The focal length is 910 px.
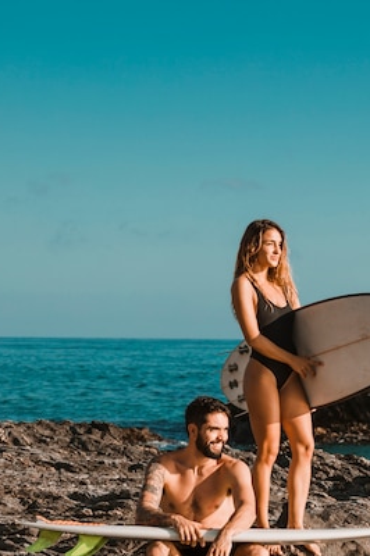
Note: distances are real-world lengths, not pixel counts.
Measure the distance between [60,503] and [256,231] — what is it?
3778 mm

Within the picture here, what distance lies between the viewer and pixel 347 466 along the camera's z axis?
13.1m

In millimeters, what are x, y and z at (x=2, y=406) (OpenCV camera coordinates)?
(-6747, 4757, 33544)

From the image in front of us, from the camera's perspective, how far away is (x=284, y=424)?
618 cm

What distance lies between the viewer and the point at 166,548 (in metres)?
4.75

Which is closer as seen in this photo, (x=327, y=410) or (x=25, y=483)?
(x=25, y=483)

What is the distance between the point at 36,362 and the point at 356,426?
52.2 m

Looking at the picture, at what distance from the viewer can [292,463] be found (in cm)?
610

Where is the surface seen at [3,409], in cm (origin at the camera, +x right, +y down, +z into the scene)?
(-649, 471, 3250)

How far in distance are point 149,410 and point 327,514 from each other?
26.1 metres

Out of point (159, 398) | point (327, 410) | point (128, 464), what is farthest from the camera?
point (159, 398)

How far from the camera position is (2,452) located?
11508mm

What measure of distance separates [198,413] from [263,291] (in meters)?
1.36

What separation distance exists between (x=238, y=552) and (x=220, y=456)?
0.54 metres

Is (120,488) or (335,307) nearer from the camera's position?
(335,307)

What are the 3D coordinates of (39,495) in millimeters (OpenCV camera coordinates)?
(-1423, 2130, 8824)

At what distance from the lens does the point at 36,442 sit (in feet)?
48.3

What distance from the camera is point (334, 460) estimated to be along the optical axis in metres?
13.4

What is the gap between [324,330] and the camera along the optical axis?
255 inches

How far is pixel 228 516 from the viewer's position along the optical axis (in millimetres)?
5010

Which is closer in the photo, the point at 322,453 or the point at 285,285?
the point at 285,285

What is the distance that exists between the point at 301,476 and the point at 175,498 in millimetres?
1343

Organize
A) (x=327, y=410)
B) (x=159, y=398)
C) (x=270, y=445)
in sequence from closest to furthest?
(x=270, y=445) < (x=327, y=410) < (x=159, y=398)
